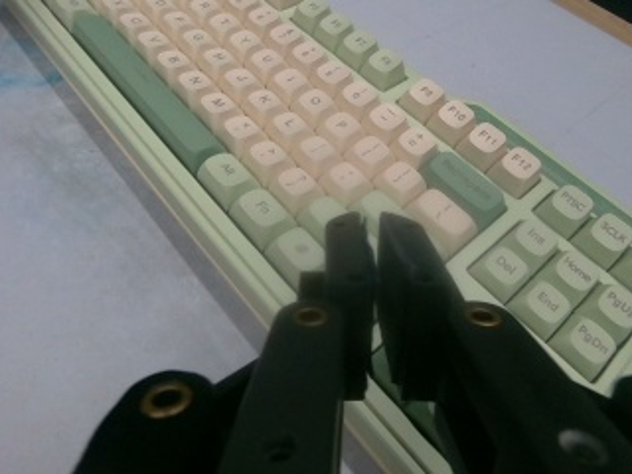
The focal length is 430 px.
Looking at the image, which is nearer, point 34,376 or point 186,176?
point 34,376

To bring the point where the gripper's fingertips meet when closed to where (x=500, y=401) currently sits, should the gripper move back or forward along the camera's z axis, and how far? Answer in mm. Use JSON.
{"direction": "back", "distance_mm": 57}

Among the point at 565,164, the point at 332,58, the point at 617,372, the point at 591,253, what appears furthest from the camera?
the point at 332,58

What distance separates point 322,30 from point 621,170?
7.71 inches

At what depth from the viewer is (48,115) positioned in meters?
0.219

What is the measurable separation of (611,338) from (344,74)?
0.160 meters

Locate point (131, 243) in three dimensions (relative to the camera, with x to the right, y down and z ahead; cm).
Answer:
(-7.7, 0.3, 18.3)

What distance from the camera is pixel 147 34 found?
0.713 ft

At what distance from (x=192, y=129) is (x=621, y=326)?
0.184 metres

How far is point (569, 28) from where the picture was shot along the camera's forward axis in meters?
0.345

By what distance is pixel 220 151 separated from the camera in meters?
0.184

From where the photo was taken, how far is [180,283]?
0.175 metres

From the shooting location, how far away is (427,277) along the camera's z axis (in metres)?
0.076

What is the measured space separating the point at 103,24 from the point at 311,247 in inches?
6.57

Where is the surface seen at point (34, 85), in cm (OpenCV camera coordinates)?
(-14.7, -7.9, 23.0)

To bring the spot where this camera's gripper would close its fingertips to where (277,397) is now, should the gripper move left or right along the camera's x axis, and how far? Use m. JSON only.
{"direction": "left", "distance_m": 0.019}

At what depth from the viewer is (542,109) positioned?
276mm

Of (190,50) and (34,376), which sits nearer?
(34,376)

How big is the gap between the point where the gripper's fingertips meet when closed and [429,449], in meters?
0.064

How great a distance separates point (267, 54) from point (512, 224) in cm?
14.4

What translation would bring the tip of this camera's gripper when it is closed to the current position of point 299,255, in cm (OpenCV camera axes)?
(-2.0, 0.0, 4.4)

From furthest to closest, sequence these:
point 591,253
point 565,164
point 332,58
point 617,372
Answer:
point 332,58 > point 565,164 > point 591,253 > point 617,372

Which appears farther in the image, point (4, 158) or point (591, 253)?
point (4, 158)

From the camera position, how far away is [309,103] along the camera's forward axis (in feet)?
0.658

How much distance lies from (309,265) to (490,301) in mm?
69

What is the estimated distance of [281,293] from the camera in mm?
154

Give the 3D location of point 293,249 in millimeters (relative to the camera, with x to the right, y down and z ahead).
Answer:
(-8, 5, 157)
